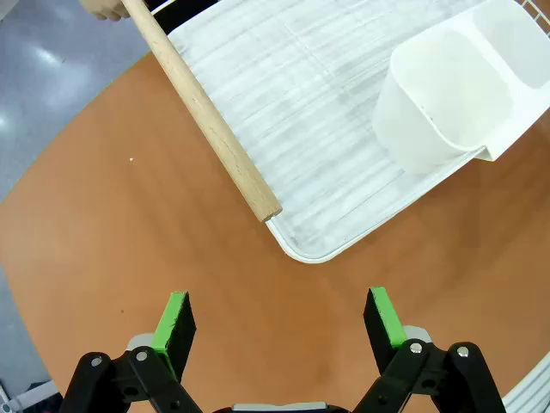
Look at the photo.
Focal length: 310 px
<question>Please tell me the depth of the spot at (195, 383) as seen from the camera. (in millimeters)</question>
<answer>~293 mm.</answer>
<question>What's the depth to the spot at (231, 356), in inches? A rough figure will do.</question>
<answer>~12 in.</answer>
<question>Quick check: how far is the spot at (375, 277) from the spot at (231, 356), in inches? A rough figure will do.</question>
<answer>~6 in.</answer>
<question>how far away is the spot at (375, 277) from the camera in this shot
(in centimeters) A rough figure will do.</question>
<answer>~29 cm.</answer>
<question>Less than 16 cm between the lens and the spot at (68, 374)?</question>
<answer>No.</answer>
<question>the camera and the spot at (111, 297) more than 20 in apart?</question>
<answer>No.</answer>
